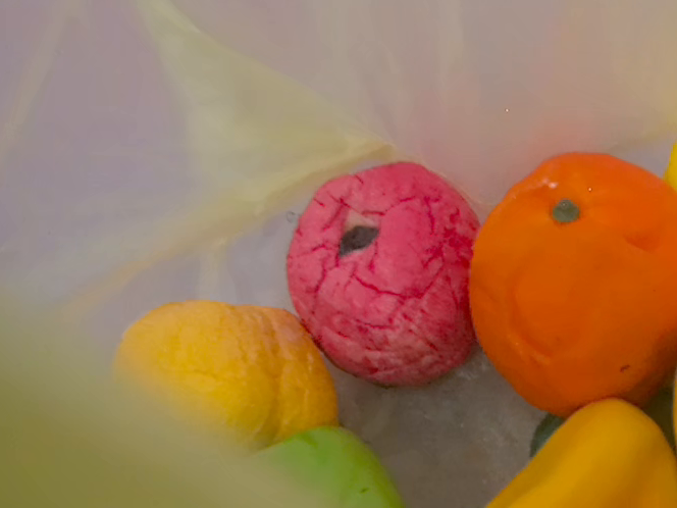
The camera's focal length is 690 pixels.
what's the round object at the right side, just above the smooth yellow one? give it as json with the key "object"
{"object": "orange toy fruit"}

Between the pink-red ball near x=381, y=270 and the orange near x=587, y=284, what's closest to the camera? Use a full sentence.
Of the pink-red ball near x=381, y=270 and the orange near x=587, y=284, the shallower in depth is the orange.

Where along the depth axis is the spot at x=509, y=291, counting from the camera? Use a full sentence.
From the viewpoint of this photo, the spot at x=509, y=291 is 18.8cm away.

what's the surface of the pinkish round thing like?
wrinkled with dark red cracks

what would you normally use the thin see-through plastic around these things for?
it's normally used for holding or wrapping things.

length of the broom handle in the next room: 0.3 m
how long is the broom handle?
0.3 m

